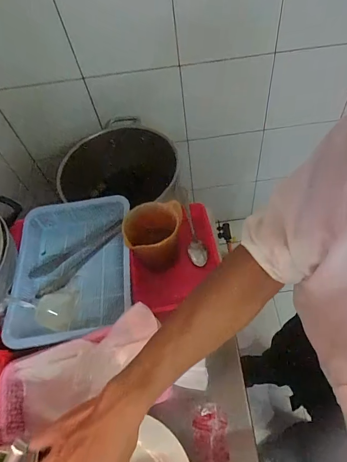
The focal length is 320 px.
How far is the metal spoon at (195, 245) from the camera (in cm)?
68.4
